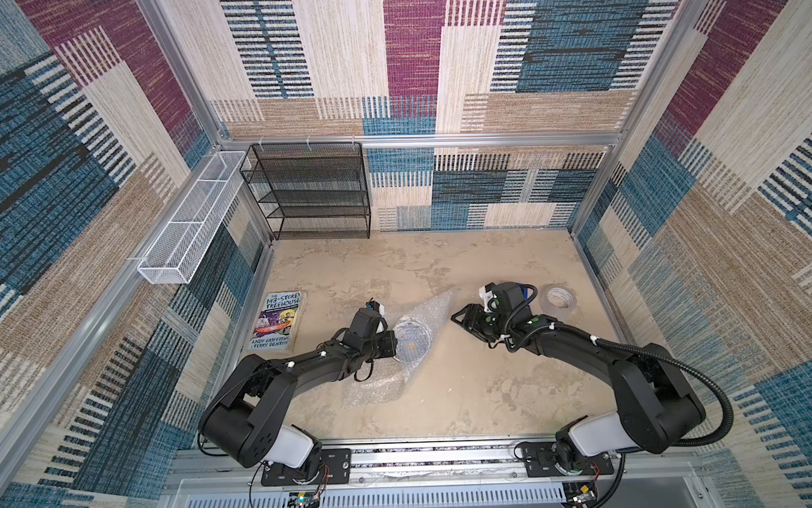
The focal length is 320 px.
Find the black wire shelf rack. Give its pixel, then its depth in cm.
(303, 190), 112.1 cm
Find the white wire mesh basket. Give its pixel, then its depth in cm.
(179, 249), 72.9 cm
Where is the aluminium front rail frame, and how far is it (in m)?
(433, 473), 0.745 m
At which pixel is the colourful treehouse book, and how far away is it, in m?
(278, 313), 0.992 m
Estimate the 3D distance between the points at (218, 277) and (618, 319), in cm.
125.4
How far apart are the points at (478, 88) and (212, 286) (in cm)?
92.7
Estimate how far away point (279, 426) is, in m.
0.465
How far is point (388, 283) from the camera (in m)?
1.086
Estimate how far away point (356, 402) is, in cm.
83.5
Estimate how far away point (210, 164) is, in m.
0.885
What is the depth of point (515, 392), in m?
0.858
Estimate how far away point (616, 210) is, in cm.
102.7
